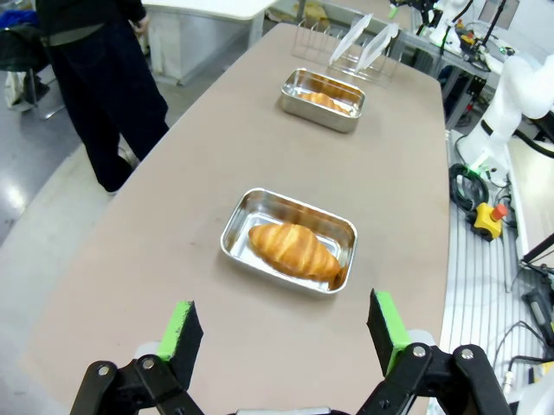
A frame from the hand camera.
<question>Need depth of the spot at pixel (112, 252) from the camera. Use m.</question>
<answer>~0.443 m</answer>
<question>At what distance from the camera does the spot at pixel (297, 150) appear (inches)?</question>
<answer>~24.5 in</answer>
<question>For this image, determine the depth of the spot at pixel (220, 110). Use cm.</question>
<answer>~65.8 cm</answer>
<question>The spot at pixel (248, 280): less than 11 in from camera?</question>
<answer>no</answer>
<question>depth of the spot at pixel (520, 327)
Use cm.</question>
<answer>~60.6 cm</answer>
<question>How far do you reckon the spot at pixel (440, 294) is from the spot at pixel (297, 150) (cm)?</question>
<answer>~38.7 cm</answer>
